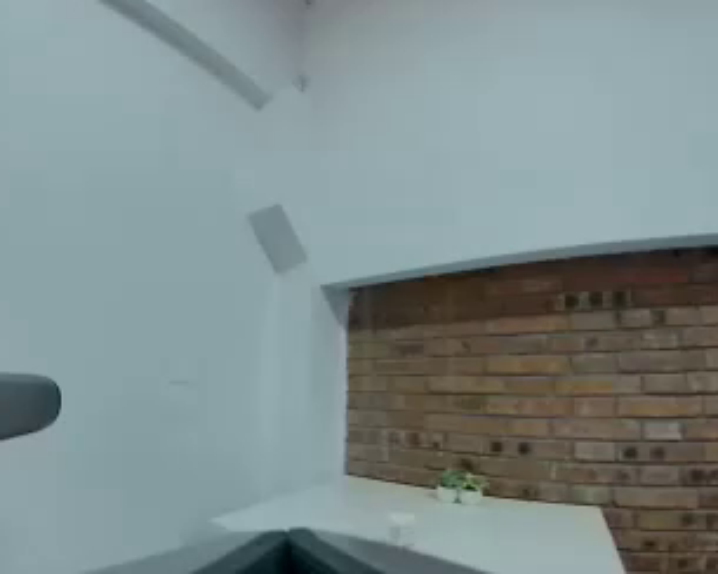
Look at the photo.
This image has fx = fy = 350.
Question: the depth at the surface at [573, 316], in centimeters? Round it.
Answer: 97 centimeters

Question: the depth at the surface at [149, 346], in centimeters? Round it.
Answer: 76 centimeters

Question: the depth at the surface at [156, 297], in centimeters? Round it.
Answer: 81 centimeters

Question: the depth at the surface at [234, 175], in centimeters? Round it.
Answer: 115 centimeters

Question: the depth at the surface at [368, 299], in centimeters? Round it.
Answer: 129 centimeters

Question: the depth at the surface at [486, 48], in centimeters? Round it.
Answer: 113 centimeters

